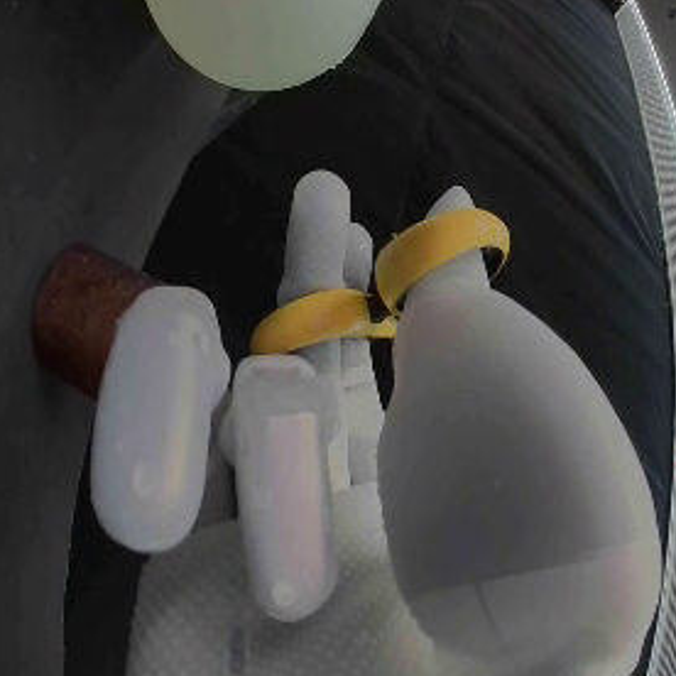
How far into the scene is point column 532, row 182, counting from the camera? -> 95.4 cm
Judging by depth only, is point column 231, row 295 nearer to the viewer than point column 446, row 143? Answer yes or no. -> yes
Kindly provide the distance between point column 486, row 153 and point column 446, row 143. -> 15.5 cm
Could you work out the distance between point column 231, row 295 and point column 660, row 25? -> 281.1 cm
